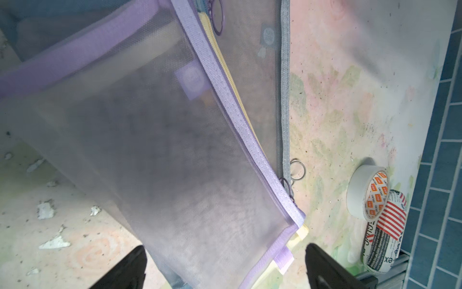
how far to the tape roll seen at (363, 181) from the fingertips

28.9 centimetres

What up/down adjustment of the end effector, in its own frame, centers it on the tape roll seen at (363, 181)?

down by 7.1 centimetres

